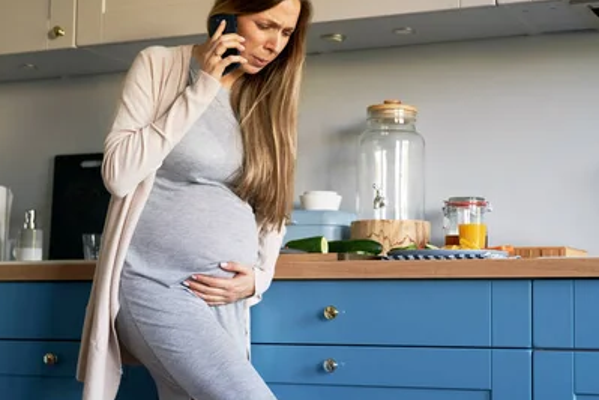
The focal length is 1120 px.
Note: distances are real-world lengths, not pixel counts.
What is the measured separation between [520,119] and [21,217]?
1.64 m

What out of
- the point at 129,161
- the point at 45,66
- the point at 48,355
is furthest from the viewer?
the point at 45,66

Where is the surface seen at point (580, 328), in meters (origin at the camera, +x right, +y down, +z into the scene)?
(0.58, 0.27, 2.31)

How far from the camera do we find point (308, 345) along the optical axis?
2561mm

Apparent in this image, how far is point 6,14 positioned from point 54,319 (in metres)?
0.98

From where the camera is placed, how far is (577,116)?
9.57ft

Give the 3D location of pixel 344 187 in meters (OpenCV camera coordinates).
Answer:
(0.13, -0.04, 3.18)

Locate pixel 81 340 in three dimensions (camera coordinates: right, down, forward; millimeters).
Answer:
(-501, 323, 2610)

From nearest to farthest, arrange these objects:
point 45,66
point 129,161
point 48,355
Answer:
point 129,161 < point 48,355 < point 45,66

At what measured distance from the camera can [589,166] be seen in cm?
289

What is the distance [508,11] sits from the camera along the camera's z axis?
8.94 feet

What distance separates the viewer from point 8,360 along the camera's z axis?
9.54 ft

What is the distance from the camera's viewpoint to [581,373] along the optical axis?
229cm

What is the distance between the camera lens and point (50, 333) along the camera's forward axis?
2.85 metres

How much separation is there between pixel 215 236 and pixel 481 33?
102cm

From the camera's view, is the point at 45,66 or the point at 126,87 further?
the point at 45,66

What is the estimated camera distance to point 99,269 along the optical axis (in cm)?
240

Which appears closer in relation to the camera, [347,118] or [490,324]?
[490,324]

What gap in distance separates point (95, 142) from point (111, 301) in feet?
4.15

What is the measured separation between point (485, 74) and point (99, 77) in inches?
49.2

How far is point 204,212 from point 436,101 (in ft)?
3.15

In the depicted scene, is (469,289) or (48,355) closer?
(469,289)

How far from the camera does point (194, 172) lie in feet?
7.88
